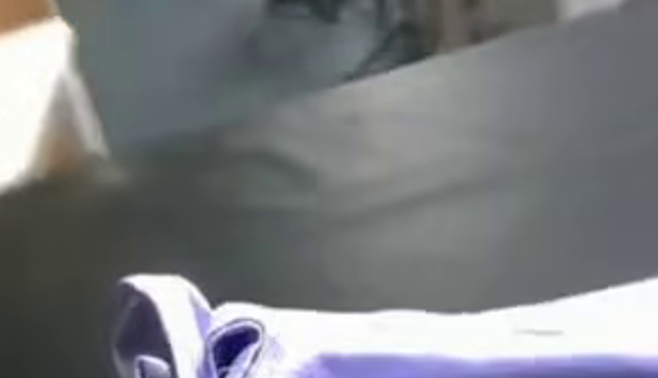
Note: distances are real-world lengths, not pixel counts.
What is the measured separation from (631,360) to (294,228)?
0.211 m

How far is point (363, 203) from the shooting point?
0.449 m

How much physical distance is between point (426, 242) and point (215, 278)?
112mm

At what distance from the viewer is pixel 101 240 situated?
1.537ft

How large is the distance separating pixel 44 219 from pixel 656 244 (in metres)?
0.372

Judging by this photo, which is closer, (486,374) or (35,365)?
(486,374)

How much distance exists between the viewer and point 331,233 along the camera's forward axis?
1.395 ft

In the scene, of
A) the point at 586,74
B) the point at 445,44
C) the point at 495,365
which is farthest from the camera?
the point at 445,44

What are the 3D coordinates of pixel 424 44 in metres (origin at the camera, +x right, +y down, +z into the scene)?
(0.235, -0.373, 2.112)

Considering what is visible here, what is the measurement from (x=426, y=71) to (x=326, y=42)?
8.604 feet

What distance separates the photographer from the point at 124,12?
4.520m

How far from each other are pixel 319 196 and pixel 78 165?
22.5 cm

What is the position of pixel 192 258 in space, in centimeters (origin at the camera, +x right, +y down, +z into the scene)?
(-7.9, 4.0, 42.9)

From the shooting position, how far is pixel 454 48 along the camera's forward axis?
6.193 ft

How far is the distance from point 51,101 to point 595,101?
0.586 metres

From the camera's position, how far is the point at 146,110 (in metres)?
2.958

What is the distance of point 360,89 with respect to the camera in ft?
1.949

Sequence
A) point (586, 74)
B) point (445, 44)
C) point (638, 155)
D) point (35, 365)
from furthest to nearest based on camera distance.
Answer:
point (445, 44)
point (586, 74)
point (638, 155)
point (35, 365)

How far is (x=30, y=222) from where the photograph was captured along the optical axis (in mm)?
511

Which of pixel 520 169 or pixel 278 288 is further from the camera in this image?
pixel 520 169

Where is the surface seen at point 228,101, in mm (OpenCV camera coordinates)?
(-384, -327, 2854)

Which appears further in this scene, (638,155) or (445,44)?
(445,44)

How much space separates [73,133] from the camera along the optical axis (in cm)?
108.8
